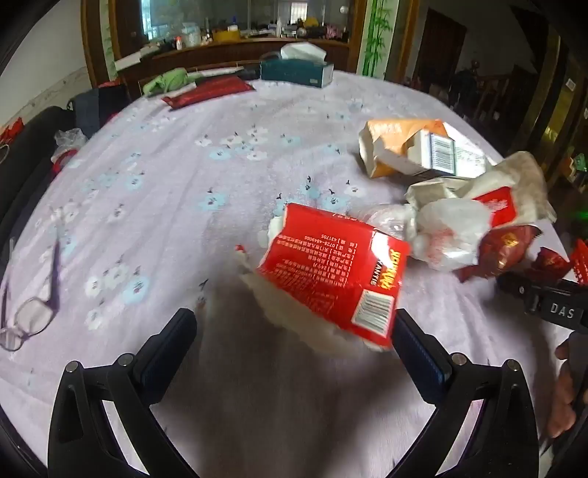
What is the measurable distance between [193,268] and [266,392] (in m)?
0.10

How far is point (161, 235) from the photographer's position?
0.16m

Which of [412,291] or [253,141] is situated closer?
[412,291]

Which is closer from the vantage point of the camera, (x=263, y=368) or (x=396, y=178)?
(x=263, y=368)

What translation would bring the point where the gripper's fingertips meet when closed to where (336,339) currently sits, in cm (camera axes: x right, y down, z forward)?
(2.6, 2.2, -0.6)

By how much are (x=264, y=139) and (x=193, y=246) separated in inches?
6.39

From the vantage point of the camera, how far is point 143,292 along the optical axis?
13.4cm

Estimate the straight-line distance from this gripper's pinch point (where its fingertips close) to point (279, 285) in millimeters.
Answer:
14

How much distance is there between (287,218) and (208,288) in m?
0.07

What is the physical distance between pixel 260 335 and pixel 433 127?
0.26m

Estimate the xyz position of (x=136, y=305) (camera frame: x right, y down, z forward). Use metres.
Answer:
(-0.110, 0.043, 0.127)

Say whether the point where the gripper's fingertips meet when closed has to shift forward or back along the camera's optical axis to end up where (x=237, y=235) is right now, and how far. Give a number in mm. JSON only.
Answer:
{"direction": "forward", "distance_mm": 35}

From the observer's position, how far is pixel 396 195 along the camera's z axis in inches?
8.00

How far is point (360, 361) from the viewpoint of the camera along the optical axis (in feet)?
0.38

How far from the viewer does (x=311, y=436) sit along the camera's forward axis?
90mm

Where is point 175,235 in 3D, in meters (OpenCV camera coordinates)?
(-0.094, -0.008, 0.164)

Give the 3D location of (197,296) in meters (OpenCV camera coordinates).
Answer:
(-0.063, 0.034, 0.136)

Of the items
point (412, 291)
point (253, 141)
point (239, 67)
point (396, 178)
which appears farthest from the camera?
point (239, 67)

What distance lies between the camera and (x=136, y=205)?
182 millimetres

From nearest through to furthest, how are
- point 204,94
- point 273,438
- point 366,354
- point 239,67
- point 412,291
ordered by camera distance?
1. point 273,438
2. point 366,354
3. point 412,291
4. point 204,94
5. point 239,67

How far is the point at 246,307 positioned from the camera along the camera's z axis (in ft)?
0.44

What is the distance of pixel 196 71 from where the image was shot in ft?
2.52

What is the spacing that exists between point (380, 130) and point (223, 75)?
445 mm

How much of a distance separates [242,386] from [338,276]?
84mm

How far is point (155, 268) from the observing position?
14.5 centimetres

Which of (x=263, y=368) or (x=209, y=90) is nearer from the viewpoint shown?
(x=263, y=368)

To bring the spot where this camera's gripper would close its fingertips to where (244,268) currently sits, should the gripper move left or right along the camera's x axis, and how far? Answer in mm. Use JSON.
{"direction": "left", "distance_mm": 32}
